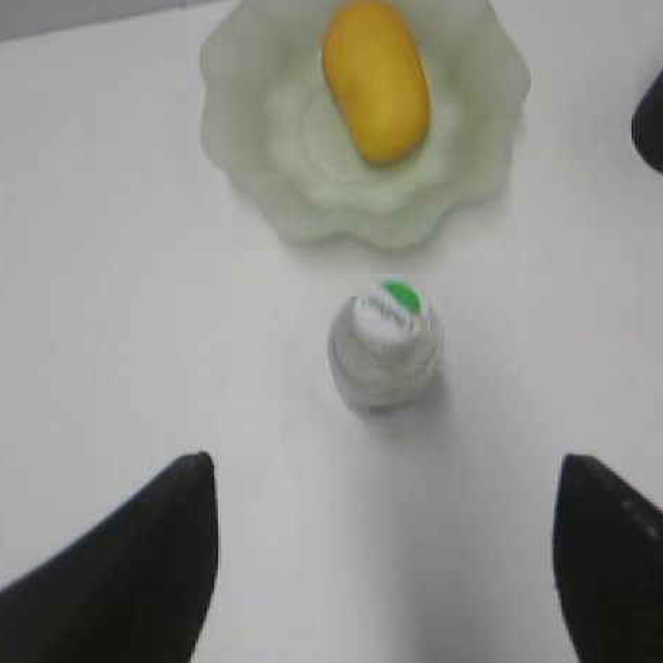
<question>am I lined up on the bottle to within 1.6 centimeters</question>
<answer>No</answer>
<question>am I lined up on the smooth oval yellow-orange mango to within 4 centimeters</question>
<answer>No</answer>
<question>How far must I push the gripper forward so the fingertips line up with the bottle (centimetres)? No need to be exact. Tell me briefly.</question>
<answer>17 centimeters or so.</answer>
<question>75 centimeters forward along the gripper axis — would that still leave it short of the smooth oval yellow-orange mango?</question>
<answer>No</answer>
